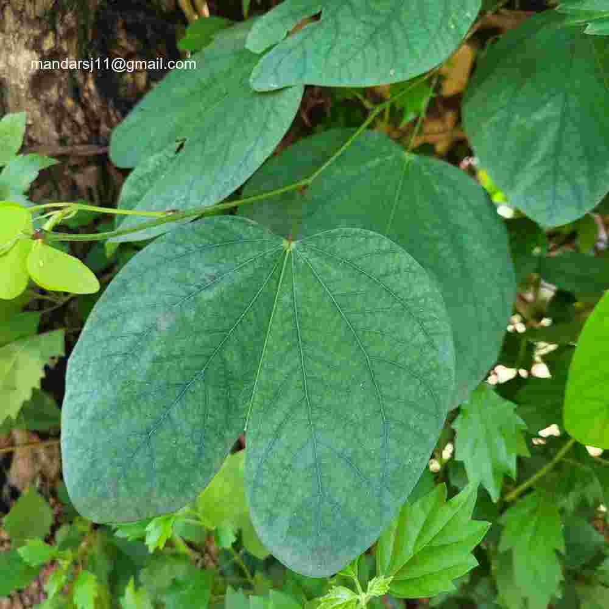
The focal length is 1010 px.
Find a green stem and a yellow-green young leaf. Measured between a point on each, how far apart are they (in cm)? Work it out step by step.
Green stem: at (240, 202), depth ≈ 30.7 cm
Yellow-green young leaf: at (430, 544), depth ≈ 27.9 cm
Gap across the image ≈ 11.2 cm
Depth gap = 30.7 − 27.9 = 2.8 cm
Distance = √(gap across the image² + depth gap²) = √(11.2² + 2.8²) = 11.5 cm
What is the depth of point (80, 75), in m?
0.384
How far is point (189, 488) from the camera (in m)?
0.280
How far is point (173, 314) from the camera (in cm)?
28.7
